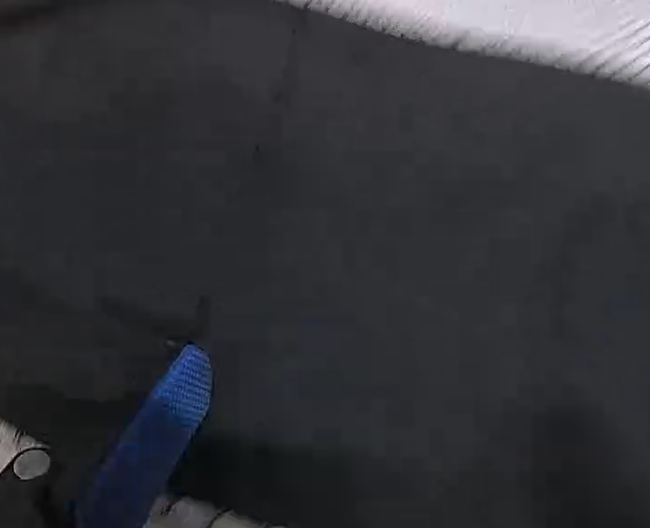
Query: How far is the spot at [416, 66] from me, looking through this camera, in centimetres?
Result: 24.2
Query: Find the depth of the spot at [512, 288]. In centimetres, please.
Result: 18.5
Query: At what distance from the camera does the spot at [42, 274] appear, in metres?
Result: 0.169
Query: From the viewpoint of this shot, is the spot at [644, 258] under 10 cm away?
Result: Nope.
